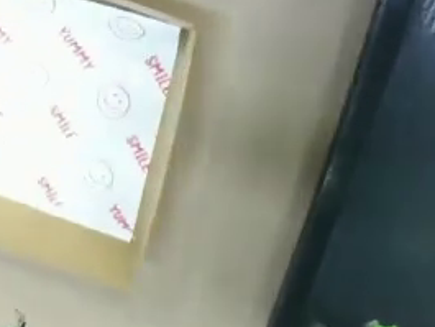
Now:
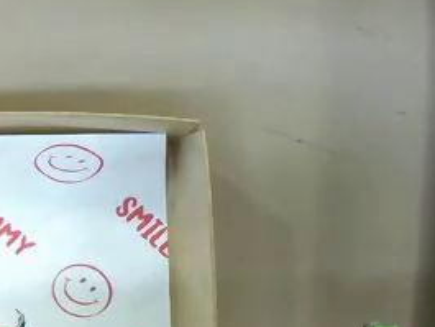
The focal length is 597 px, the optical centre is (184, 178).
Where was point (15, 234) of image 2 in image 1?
[86, 57]
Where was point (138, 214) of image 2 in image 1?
[156, 66]
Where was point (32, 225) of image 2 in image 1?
[96, 56]
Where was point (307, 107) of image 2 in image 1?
[265, 36]
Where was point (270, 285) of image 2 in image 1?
[217, 129]
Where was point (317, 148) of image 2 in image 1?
[264, 61]
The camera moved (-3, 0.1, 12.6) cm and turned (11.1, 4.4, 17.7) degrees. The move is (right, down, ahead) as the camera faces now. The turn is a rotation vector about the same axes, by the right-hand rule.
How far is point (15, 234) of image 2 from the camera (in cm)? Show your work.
Match in image 1: (86, 57)
Lens distortion: too large to triangulate
Depth ≈ 16.7 cm
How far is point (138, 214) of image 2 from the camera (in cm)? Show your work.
Match in image 1: (156, 66)
Lens distortion: small
Corrected for the turn = (156, 66) rotated by (-11.1, -4.4, -17.7) degrees = (96, 201)
Disparity in x = 96 − 138 = -42 px
Pixels from centre = 96 − 184 = -88 px
Depth = (focal length × move right − pixels from centre × move ahead) ÷ disparity = (597 × (-3) − (-88) × 12.6) ÷ (-42) = (-1791 − (-1108.8)) ÷ (-42) = -682.2 ÷ (-42) = 16.2 cm
